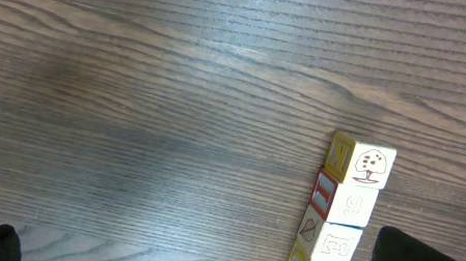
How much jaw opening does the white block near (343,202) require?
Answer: Close to 3 centimetres.
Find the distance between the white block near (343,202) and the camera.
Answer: Close to 23 centimetres.
